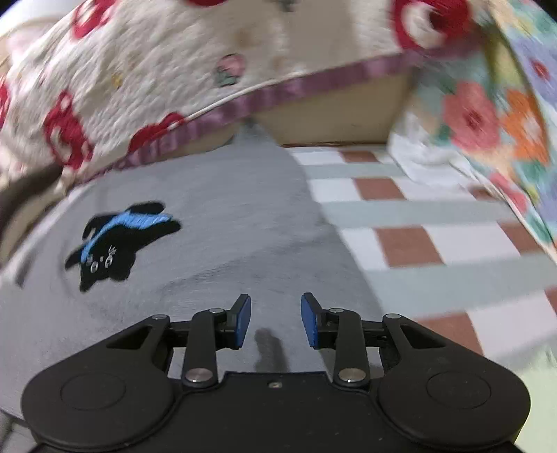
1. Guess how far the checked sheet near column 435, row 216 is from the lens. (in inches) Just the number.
12.2
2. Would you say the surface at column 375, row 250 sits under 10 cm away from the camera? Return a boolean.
False
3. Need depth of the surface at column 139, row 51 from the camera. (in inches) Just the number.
16.2
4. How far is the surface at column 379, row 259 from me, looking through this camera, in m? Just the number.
0.267
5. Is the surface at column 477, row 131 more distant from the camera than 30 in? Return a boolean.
False
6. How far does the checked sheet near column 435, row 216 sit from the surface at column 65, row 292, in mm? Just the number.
510
